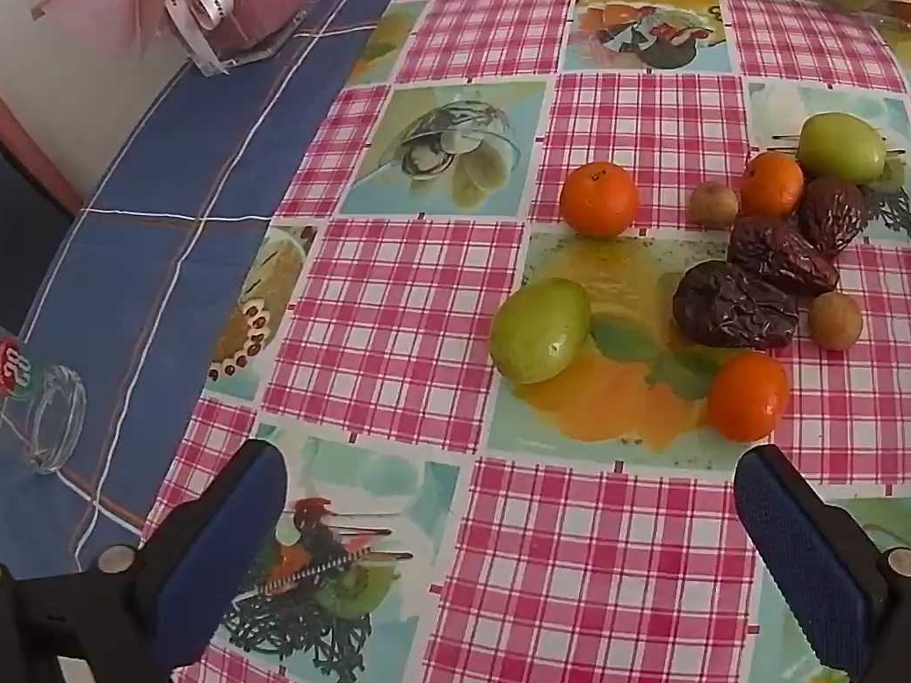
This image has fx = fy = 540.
Input: If I want to set a napkin beside the dark wrinkled date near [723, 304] on the side facing the smooth round green fruit near [542, 324], which side of the dark wrinkled date is that in the image, right or left?
Output: left
Input: In image terms, which way, left or right, should the gripper shift to go from the smooth round green fruit near [542, 324] over to the dark wrinkled date?
Output: right
